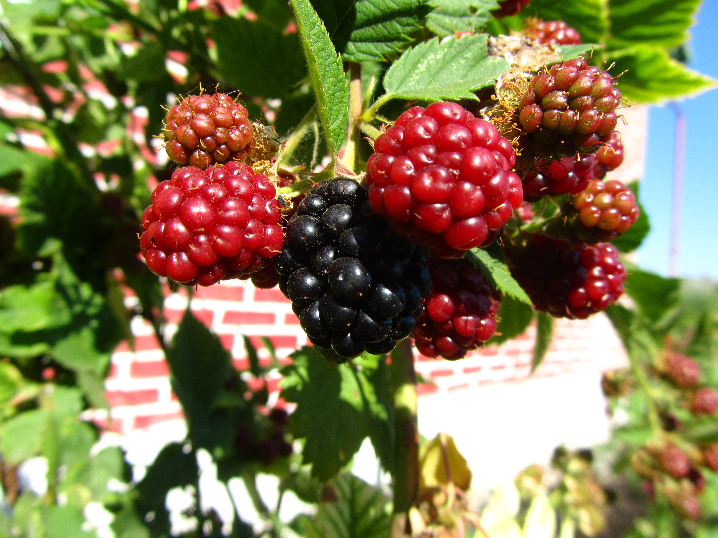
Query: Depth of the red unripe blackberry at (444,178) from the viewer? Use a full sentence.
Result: Seen from the camera, the red unripe blackberry at (444,178) lies at a depth of 2.4 in.
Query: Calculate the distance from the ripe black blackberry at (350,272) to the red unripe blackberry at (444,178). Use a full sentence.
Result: The distance from the ripe black blackberry at (350,272) to the red unripe blackberry at (444,178) is 0.6 in.
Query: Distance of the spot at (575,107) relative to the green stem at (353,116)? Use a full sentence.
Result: The distance from the green stem at (353,116) to the spot at (575,107) is 1.3 in.
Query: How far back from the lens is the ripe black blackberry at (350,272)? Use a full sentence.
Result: Seen from the camera, the ripe black blackberry at (350,272) lies at a depth of 2.5 in.
